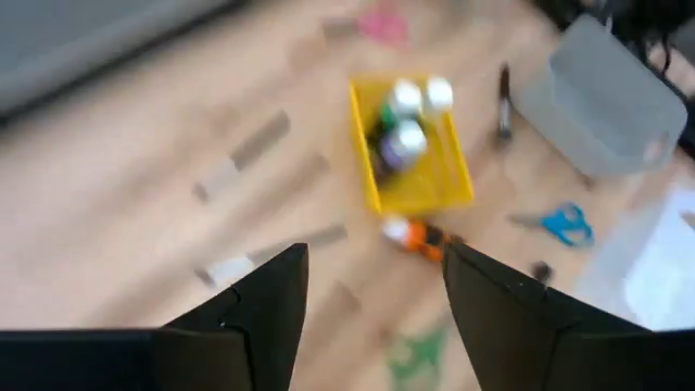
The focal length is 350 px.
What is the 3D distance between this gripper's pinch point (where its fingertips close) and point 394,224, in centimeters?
26.6

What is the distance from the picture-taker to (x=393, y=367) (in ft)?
1.164

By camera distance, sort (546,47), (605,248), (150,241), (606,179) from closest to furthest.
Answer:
(150,241) < (605,248) < (606,179) < (546,47)

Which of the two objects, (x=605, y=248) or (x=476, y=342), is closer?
(x=476, y=342)

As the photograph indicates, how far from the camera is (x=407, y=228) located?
37.2 cm

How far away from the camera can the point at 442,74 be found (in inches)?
19.23

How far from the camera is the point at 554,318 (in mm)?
62

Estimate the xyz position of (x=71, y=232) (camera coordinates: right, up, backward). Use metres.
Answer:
(-0.257, -0.031, -0.320)

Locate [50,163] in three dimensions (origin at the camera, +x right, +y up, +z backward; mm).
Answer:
(-287, 34, -333)

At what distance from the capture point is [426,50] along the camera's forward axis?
1.624ft

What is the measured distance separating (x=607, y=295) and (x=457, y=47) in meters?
0.390

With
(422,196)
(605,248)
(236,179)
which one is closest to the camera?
(236,179)

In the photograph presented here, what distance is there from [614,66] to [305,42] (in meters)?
0.430

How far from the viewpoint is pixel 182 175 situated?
14.21 inches

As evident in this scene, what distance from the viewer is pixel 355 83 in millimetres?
378

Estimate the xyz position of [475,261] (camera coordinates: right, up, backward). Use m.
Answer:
(0.032, -0.016, -0.090)

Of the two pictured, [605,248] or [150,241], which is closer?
[150,241]

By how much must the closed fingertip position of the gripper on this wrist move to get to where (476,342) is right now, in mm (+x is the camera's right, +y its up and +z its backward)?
(21, -16, 23)

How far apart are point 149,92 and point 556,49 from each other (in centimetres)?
54.5

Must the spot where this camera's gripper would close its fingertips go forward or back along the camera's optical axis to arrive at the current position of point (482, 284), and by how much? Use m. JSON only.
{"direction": "back", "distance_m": 0.028}

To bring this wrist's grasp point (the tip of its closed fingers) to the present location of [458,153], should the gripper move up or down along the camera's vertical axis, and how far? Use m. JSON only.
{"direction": "up", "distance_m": 0.069}

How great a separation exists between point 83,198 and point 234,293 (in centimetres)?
34.9

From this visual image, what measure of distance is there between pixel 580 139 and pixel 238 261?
0.447 m

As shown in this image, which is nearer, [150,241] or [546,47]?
[150,241]

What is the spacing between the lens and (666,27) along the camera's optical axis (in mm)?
488

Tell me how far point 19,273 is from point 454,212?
0.435 metres

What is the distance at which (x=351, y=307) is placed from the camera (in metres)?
0.363
